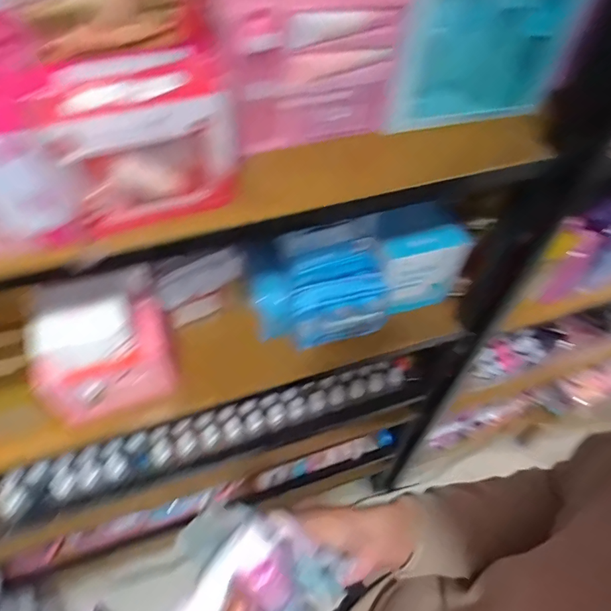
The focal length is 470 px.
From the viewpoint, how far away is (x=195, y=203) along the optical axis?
0.414m

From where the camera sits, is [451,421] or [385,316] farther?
[451,421]

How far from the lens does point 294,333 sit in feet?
2.290

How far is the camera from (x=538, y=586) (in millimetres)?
313

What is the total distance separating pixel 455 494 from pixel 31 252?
16.88 inches

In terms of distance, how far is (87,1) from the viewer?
318mm

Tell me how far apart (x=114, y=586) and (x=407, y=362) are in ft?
3.309

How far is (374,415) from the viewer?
0.978m

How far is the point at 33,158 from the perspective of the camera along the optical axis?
1.062 ft

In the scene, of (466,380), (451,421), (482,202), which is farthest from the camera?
(451,421)

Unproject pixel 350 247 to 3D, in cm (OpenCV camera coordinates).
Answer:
(6.3, -8.1, 66.1)

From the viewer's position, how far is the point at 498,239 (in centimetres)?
71.9

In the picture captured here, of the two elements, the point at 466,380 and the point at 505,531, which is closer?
the point at 505,531

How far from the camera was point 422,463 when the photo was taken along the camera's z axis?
1.407 m

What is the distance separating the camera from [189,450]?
860 millimetres

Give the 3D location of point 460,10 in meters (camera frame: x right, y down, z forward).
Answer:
(0.157, -0.298, 0.477)

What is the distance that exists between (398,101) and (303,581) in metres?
0.684

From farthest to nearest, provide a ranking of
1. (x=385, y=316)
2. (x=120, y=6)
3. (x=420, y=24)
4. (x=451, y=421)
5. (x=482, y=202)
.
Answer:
(x=451, y=421)
(x=385, y=316)
(x=482, y=202)
(x=420, y=24)
(x=120, y=6)

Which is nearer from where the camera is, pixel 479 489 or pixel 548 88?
pixel 479 489

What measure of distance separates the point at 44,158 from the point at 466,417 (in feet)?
3.953

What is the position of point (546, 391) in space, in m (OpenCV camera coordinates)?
(0.659, 0.237, 1.294)

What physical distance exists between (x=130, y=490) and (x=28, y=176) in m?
0.714

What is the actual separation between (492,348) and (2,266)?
90.3 centimetres
